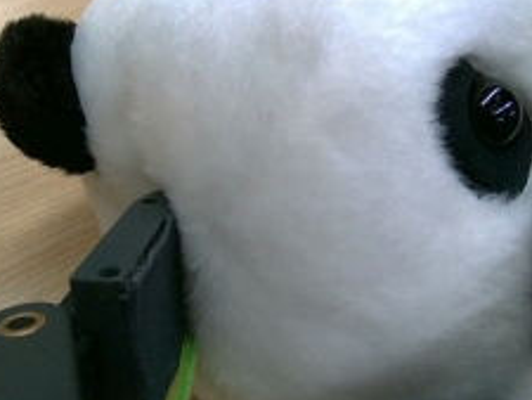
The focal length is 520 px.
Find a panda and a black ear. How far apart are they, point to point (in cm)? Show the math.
Panda: at (358, 86), depth: about 6.7 cm
Black ear: at (31, 93), depth: about 9.2 cm
Offset across the image: about 5.6 cm
Depth offset = 9.2 - 6.7 = 2.5 cm
Straight-line distance = sqrt(offset across the image^2 + depth offset^2) = sqrt(5.6^2 + 2.5^2) = 6.1 cm
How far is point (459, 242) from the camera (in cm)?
7.3
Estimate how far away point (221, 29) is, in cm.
7.5
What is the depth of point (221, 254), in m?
0.082
